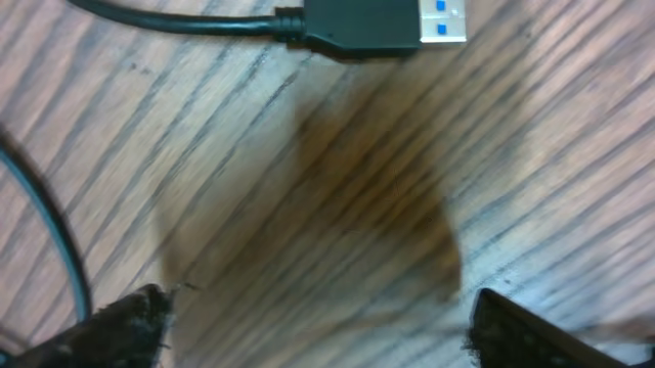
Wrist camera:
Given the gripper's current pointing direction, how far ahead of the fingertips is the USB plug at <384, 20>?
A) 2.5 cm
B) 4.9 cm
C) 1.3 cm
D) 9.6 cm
A) 2.5 cm
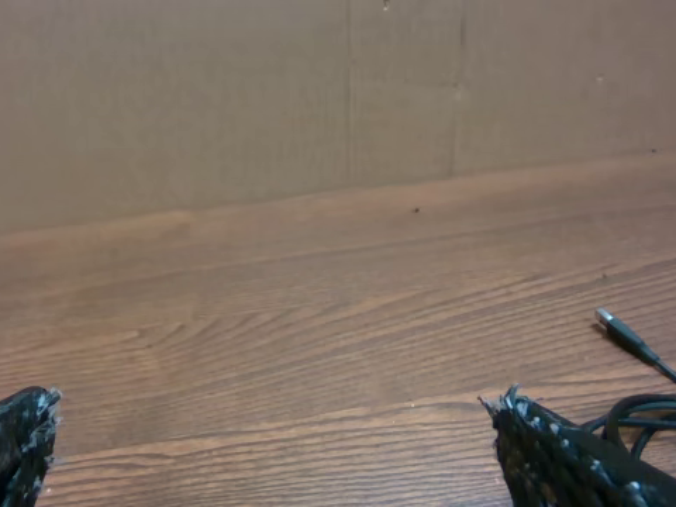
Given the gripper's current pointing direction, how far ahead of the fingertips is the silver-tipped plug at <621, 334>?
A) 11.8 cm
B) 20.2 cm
B) 20.2 cm
